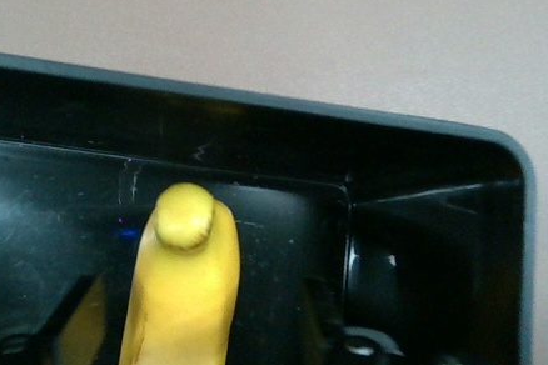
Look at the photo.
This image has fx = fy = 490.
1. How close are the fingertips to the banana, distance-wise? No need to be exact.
18 mm
